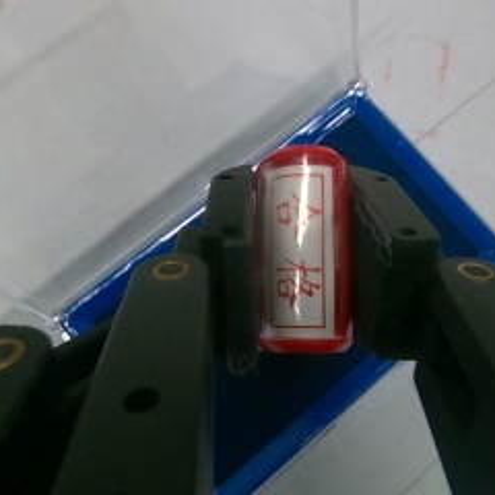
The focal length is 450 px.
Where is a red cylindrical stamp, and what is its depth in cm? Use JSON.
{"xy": [302, 194], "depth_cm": 10.2}
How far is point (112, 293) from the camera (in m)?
0.15
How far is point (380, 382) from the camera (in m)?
0.16
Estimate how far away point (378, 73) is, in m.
0.18
